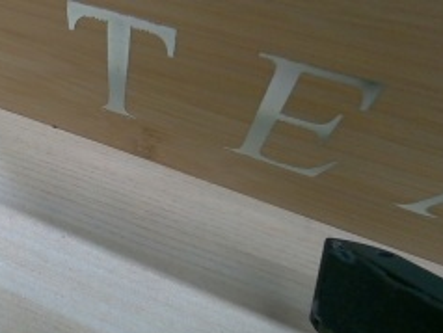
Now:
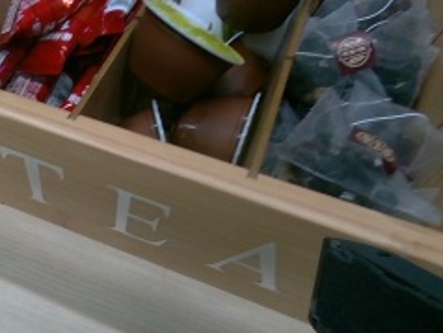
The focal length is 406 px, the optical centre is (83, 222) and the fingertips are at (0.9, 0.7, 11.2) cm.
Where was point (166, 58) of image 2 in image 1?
out of view
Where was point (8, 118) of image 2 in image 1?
out of view
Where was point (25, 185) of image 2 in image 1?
[98, 82]
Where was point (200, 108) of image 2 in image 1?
out of view
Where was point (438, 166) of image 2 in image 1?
out of view
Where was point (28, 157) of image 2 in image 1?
[117, 16]
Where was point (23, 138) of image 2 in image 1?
out of view
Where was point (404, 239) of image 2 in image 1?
out of view
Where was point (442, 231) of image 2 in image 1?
out of view
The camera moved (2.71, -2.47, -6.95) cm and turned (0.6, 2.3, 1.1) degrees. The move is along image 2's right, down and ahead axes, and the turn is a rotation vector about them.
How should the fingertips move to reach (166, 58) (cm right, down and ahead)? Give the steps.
In image 1: out of view, so can't triangulate
Depth ≈ 16.9 cm
Right of the camera = (x − centre x) × depth ÷ focal length = (166 − 83) × 16.9 ÷ 406 = 3.5 cm
Down from the camera = (y − centre y) × depth ÷ focal length = (58 − 222) × 16.9 ÷ 406 = -6.8 cm
Offset = (right, down, depth) − fingertips = (3.5, -6.8, 16.9) − (0.9, 0.7, 11.2) = (2.6, -7.5, 5.7) cm
Would closing now pinch that exact spot? no
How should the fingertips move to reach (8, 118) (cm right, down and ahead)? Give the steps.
In image 1: out of view, so can't triangulate
Depth ≈ 15.9 cm
Right of the camera = (x − centre x) × depth ÷ focal length = (8 − 83) × 15.9 ÷ 406 = -2.9 cm
Down from the camera = (y − centre y) × depth ÷ focal length = (118 − 222) × 15.9 ÷ 406 = -4.1 cm
Offset = (right, down, depth) − fingertips = (-2.9, -4.1, 15.9) − (0.9, 0.7, 11.2) = (-3.8, -4.8, 4.7) cm
Would closing now pinch that exact spot? no
